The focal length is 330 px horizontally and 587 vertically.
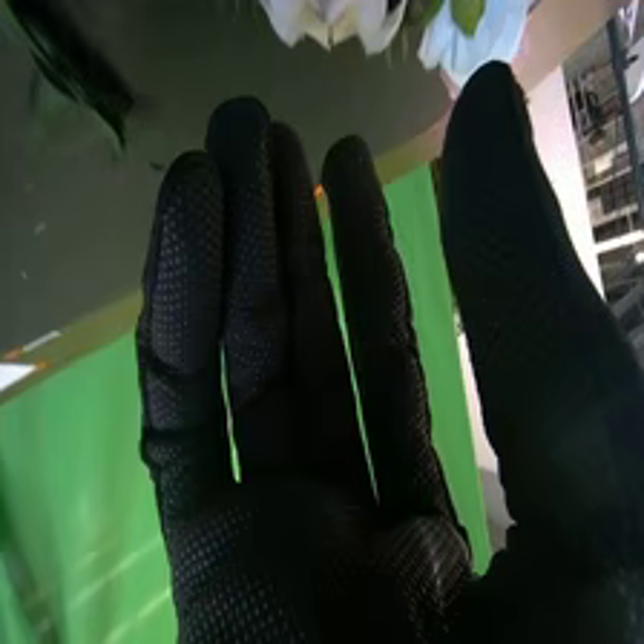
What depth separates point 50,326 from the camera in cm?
25.4

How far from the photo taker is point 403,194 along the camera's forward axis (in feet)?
4.754

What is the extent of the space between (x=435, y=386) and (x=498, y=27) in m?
1.479

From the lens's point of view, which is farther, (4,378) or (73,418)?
(73,418)

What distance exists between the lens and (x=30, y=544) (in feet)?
3.460

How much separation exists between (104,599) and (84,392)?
16.15 inches

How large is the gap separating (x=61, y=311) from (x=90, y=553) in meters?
1.153

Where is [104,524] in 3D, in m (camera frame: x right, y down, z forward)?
(-0.772, 0.404, 1.128)

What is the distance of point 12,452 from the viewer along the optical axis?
41.73 inches

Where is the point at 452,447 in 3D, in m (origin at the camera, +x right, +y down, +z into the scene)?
(0.605, 0.340, 1.536)

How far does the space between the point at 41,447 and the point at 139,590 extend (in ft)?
1.400

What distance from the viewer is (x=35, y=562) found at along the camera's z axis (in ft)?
3.466

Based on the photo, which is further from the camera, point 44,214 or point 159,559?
point 159,559

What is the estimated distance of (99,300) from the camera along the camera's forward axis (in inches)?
10.33

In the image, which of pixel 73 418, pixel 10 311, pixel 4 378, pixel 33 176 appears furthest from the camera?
pixel 73 418

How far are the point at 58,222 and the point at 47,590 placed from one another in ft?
4.272

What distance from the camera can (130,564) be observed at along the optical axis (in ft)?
3.765

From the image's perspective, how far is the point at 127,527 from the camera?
115.0 cm

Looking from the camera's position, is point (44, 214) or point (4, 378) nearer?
point (44, 214)

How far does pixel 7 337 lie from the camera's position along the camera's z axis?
230 millimetres

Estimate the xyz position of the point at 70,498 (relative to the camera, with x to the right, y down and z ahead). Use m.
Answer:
(-0.871, 0.345, 1.101)

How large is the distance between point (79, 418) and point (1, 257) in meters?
1.204

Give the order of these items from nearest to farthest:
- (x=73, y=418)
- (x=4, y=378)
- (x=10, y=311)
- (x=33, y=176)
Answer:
(x=33, y=176) < (x=10, y=311) < (x=4, y=378) < (x=73, y=418)
